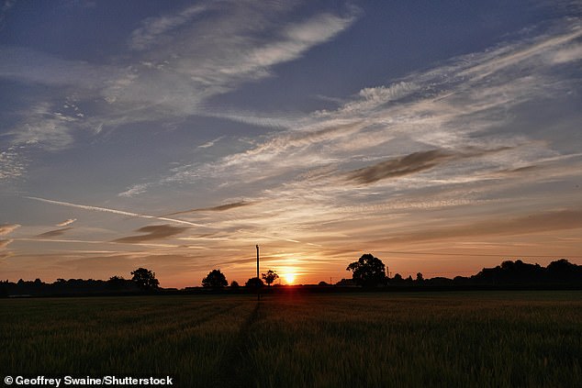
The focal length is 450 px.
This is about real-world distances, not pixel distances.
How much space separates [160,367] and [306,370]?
2512 millimetres

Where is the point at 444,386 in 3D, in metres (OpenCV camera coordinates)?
(1.92, 2.40, 5.62)

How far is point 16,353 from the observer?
9367mm

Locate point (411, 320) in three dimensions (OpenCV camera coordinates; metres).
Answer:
(4.57, 4.79, 17.08)

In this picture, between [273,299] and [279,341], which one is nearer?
[279,341]

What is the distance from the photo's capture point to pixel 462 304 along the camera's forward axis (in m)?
34.1

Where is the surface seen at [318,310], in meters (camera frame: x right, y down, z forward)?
(1.77, 7.37, 28.53)

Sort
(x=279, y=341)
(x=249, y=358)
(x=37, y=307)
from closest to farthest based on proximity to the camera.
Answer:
(x=249, y=358)
(x=279, y=341)
(x=37, y=307)

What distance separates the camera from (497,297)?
57.0 meters

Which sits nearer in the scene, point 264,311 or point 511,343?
point 511,343

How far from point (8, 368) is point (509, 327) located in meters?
13.3

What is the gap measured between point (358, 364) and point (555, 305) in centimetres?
2935

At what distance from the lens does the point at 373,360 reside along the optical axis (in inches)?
287

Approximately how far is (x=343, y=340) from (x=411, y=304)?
92.4 feet

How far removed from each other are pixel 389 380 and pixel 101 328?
42.3 feet

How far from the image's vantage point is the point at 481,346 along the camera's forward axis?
9266 millimetres

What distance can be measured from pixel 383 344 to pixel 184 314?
63.7 ft

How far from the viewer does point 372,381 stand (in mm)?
5977

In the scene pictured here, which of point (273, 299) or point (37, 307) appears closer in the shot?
point (37, 307)

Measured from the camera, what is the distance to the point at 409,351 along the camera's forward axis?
8539 mm

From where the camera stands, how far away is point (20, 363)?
7.80 metres

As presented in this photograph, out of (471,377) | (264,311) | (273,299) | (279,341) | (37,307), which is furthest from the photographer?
(273,299)

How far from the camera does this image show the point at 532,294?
69.3 meters
